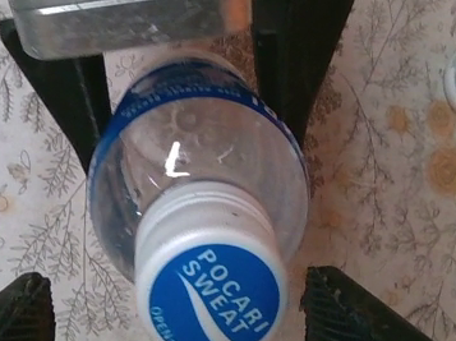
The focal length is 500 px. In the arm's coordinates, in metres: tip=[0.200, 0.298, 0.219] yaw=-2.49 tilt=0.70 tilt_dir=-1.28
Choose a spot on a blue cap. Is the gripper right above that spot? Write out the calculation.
Blue cap: pixel (216, 309)
Spot straight below the gripper: (179, 293)
Gap right in the picture ≈ 0.005 m
Gap up in the picture ≈ -0.002 m
Picture right, in the arm's axes = (cos(yaw), sin(yaw)) = (cos(-2.49), sin(-2.49)) = (-0.795, -0.606)
Picture up, in the arm's axes = (-sin(yaw), cos(yaw)) = (0.606, -0.795)
Move = gap right × picture right + gap up × picture up = 0.005 × (-0.795, -0.606) + (-0.002) × (0.606, -0.795) = (-0.005, -0.001) m
Target = tip + move = (0.200, 0.298) + (-0.005, -0.001) = (0.195, 0.297) m
Length of the move = √((-0.005)² + (-0.001)²) = 0.005 m
Lined up (within 0.02 m)? 0.005 < 0.02, so yes
